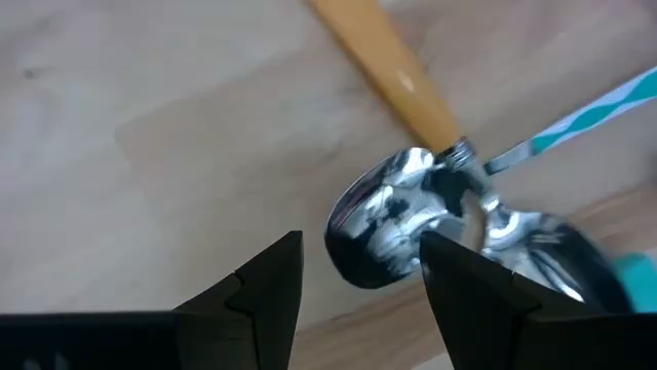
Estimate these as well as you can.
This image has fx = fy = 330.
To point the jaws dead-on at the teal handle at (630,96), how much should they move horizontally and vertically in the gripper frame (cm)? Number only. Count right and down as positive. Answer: (+9.9, -4.6)
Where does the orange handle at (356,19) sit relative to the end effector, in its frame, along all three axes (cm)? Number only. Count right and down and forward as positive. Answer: (-0.1, -7.2, +3.6)
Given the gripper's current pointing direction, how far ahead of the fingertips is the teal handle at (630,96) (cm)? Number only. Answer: 2.9
